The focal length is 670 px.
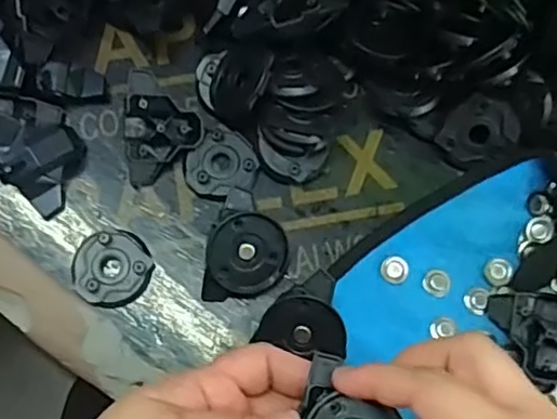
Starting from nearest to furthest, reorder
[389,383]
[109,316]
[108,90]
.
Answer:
1. [389,383]
2. [109,316]
3. [108,90]

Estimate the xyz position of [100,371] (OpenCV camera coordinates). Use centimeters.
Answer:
(-9.3, 8.5, 34.0)

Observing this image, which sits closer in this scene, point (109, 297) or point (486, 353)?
point (486, 353)

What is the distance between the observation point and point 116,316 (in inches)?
13.87

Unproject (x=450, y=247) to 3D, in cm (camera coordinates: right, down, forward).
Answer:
(9.3, 2.1, 36.7)

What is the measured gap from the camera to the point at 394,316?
35.8 centimetres

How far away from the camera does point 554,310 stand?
351 mm

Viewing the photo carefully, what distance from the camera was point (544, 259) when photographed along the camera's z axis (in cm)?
35.9

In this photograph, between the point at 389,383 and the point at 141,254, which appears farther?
the point at 141,254

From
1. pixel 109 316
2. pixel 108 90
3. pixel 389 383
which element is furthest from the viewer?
pixel 108 90

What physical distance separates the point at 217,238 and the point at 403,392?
5.20 inches

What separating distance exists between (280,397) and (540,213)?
0.177 m

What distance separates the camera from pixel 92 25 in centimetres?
39.7

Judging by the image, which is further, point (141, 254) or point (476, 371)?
point (141, 254)

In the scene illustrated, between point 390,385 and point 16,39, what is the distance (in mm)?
268

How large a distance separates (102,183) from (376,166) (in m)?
0.156

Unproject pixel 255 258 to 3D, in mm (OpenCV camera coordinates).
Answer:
(-12, 26, 349)

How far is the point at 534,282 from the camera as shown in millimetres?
359

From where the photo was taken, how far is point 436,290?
1.187 ft

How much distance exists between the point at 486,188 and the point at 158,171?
17.9cm

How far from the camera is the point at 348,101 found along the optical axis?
1.295 ft

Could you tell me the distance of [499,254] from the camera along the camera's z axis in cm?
36.7

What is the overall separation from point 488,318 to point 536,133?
0.335ft
